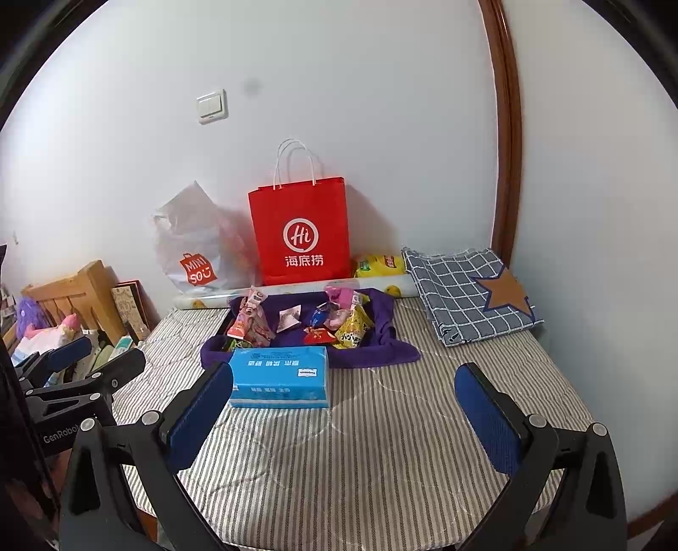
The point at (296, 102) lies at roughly 53 cm from the camera.
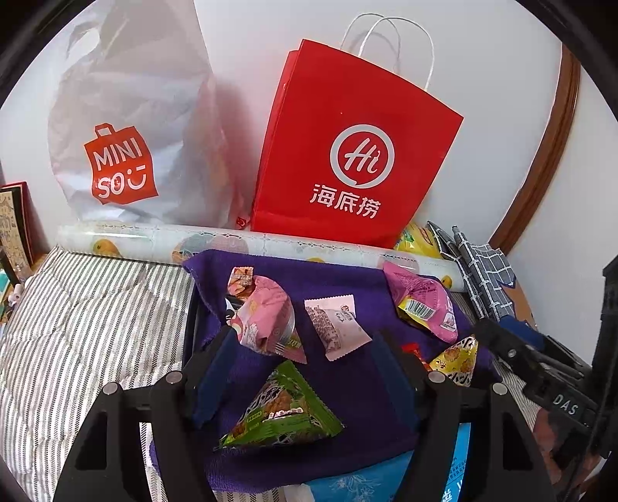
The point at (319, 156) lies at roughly 26 cm from the camera.
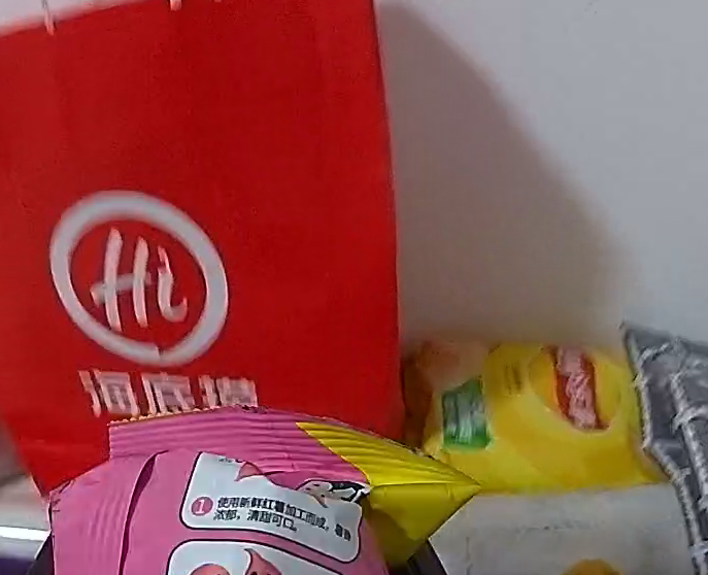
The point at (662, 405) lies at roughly 34 cm from the camera.
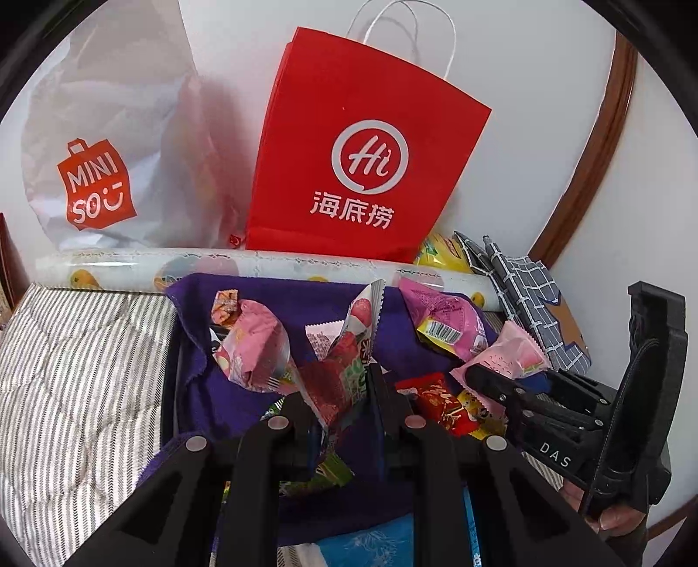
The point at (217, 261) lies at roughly 22 cm from the camera.
